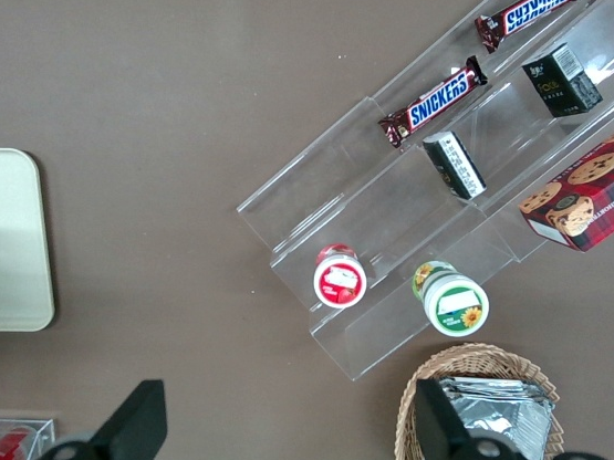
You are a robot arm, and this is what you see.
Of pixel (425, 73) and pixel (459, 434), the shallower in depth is pixel (459, 434).
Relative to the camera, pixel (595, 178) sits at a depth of 355mm.
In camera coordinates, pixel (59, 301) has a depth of 619mm.
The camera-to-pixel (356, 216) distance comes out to 590mm.
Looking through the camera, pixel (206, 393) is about 641mm away.
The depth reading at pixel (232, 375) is 635mm.
